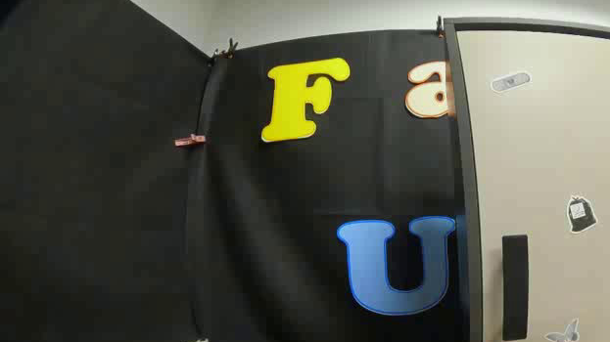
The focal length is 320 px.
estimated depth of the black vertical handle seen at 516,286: 26.3 cm
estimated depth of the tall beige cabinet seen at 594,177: 25.7 cm
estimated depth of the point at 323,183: 90.0 cm
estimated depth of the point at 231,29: 126.7 cm
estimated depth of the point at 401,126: 88.8 cm
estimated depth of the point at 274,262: 87.4 cm
